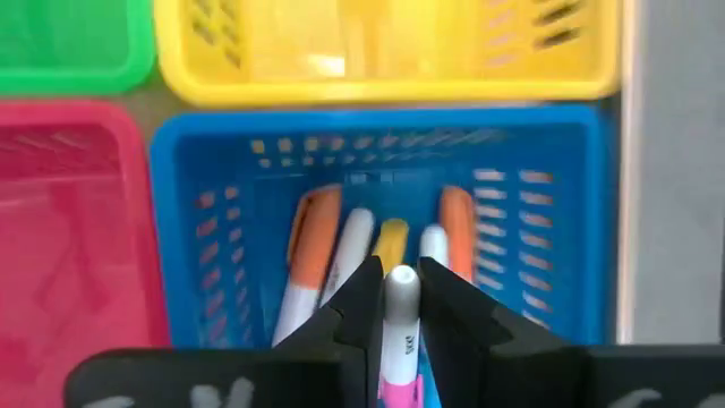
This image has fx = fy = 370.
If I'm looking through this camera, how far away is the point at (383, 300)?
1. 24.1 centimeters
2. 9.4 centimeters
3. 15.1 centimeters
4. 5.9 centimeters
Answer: 2. 9.4 centimeters
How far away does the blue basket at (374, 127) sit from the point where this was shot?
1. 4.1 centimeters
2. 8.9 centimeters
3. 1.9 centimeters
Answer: 2. 8.9 centimeters
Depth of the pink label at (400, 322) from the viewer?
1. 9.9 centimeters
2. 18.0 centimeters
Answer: 1. 9.9 centimeters
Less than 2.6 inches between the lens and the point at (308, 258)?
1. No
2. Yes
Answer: 1. No
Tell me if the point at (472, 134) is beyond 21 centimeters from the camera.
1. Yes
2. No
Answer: 2. No
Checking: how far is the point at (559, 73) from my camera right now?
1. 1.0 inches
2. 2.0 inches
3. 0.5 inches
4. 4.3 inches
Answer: 4. 4.3 inches
